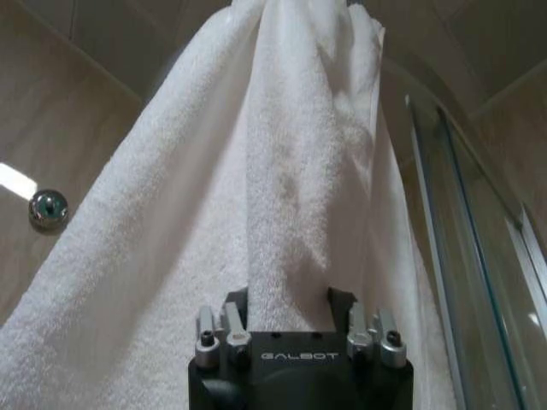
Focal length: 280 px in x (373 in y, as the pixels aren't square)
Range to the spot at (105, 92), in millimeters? The depth is 1065 mm.
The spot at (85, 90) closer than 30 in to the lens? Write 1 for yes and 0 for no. 0
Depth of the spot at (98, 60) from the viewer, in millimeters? I'd estimate 1057 mm.
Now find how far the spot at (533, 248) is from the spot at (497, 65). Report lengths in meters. Estimated: 0.468 m.
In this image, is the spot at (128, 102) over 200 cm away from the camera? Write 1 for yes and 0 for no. 0
